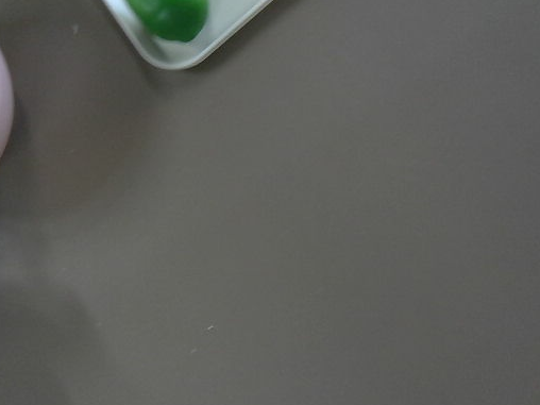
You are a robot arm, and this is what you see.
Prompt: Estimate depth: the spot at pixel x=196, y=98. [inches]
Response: The depth of the spot at pixel x=196, y=98 is 13.9 inches.

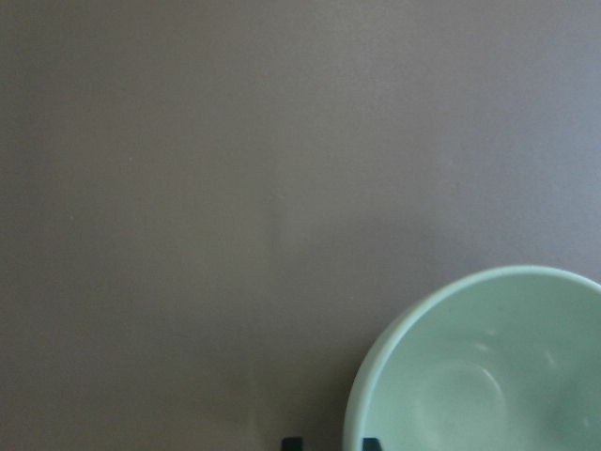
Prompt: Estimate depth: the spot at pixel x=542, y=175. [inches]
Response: The depth of the spot at pixel x=542, y=175 is 9.0 inches.

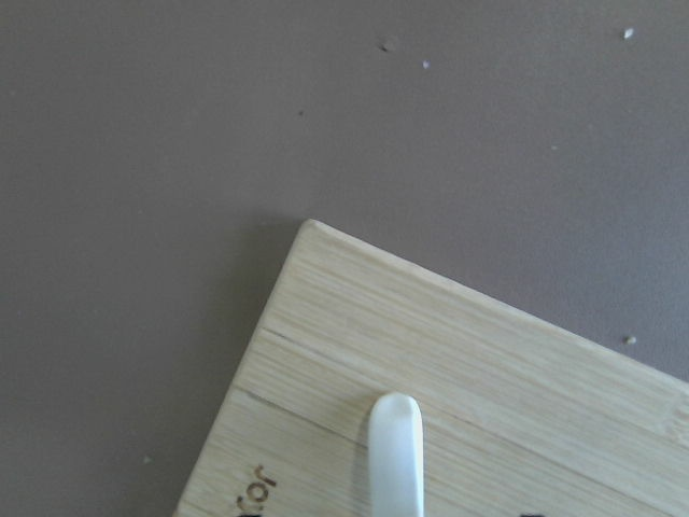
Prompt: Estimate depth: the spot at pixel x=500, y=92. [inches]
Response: The depth of the spot at pixel x=500, y=92 is 7.2 inches.

